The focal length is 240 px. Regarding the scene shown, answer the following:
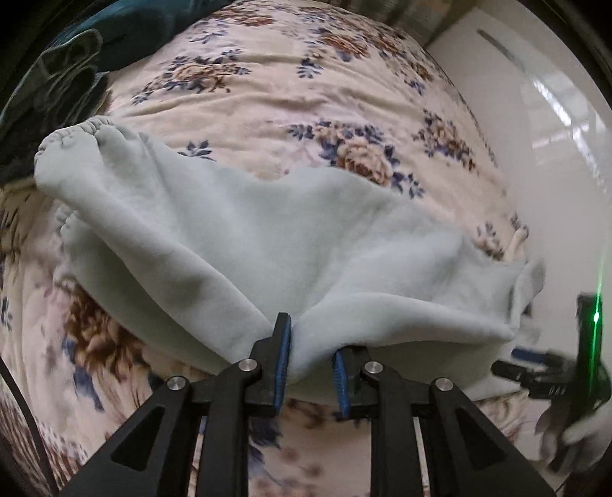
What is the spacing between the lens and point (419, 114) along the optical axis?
435 millimetres

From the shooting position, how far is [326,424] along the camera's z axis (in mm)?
223

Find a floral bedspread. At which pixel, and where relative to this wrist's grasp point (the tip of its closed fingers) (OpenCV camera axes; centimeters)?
(291, 99), offset (-2.7, -31.4, 20.8)

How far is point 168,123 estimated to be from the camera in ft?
0.897

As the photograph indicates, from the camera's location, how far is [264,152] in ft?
0.979

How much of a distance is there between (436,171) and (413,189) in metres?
0.099

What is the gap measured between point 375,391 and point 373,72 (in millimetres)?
646

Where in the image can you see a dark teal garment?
[57,84]

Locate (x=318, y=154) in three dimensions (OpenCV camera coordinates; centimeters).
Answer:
(1.7, -15.4, 31.9)

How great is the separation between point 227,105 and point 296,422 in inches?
18.30

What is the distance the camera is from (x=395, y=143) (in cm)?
37.3

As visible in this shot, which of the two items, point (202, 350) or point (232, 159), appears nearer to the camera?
point (202, 350)

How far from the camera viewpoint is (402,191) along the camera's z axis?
0.342 metres

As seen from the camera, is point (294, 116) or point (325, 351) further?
point (294, 116)

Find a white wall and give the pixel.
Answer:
(536, 114)

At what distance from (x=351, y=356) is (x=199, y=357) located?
0.137 metres

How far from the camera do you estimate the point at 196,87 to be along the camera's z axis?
0.302m

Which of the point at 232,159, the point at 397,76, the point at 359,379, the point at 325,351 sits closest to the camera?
the point at 359,379

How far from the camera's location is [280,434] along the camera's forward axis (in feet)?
0.685

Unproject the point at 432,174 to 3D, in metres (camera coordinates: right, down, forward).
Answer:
(0.240, -0.161, 0.378)
